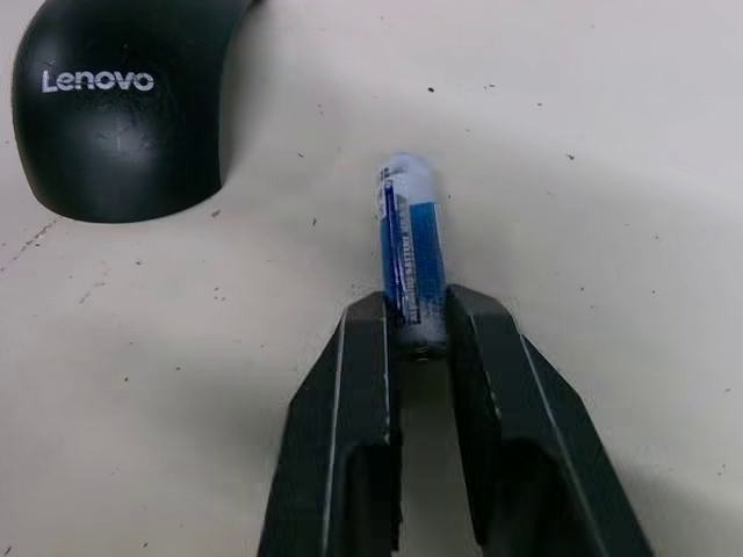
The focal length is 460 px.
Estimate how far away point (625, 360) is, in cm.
9.7
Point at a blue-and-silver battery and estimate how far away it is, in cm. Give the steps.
Pixel: (411, 246)
Edges: (381, 259), (442, 253)
Size in the image = sqrt((442 - 381)^2 + (259 - 253)^2) = 61 px
Real size ≈ 1.3 cm
Distance from the camera = focal length * real size / size in the image = 460 * 1.3 / 61 = 9.8 cm
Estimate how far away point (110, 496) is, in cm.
8.3
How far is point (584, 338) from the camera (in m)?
0.10
